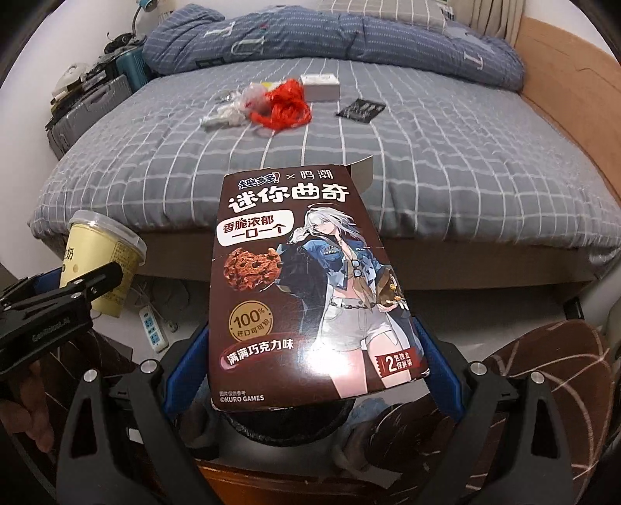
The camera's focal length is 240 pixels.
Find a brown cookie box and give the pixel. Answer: (311, 288)
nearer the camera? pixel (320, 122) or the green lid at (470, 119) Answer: I can't see the green lid here.
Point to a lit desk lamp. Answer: I can't answer that: there isn't a lit desk lamp in the photo.
